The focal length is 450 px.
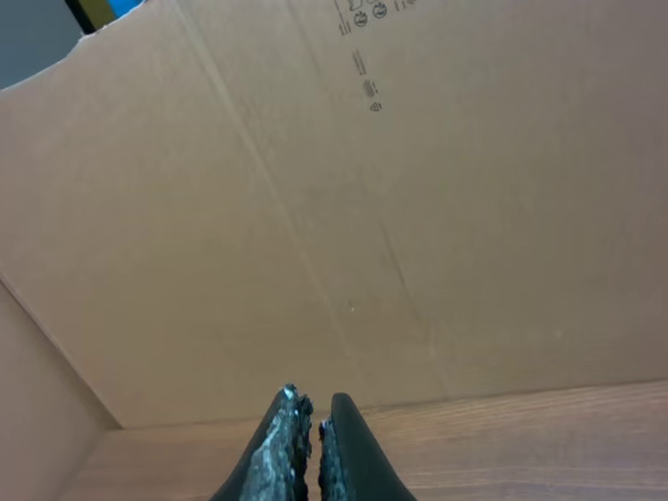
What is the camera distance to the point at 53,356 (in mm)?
1084

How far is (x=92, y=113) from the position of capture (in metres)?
0.686

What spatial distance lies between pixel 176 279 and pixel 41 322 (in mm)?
430

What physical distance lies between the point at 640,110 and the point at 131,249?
0.785 metres

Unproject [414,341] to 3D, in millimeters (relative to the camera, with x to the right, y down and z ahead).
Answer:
(132, 150, 749)

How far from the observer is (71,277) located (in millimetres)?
893

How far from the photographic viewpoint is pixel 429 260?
667mm

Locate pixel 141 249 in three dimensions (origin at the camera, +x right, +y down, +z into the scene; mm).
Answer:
(-346, -1, 801)

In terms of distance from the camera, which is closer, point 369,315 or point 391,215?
point 391,215

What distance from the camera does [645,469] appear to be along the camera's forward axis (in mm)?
585

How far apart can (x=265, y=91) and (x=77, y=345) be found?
768 millimetres

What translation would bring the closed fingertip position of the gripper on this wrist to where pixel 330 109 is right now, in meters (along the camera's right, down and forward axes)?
(-0.002, -0.220, 0.496)

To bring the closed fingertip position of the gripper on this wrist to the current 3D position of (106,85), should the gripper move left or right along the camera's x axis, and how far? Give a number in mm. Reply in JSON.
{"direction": "left", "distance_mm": 335}

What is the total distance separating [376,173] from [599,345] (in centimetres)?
41.4

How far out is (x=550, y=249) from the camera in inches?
24.07

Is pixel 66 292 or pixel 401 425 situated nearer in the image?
pixel 401 425

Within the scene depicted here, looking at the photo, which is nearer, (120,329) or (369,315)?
(369,315)

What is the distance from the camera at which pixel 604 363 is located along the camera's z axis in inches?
26.77

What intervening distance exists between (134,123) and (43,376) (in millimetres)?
733

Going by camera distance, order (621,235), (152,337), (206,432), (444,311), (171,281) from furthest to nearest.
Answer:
(206,432)
(152,337)
(171,281)
(444,311)
(621,235)

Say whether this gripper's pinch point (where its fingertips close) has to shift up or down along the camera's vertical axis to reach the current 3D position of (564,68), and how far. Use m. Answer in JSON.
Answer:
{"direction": "up", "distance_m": 0.236}

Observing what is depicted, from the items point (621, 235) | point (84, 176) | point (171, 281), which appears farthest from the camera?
point (171, 281)

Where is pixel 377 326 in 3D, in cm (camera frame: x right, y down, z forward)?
(7.2, 12.6, 75.2)

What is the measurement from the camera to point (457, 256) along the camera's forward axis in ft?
2.138

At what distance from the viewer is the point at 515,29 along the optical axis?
496mm

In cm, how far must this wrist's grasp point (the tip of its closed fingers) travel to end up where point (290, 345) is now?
74.9

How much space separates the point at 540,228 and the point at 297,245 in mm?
350
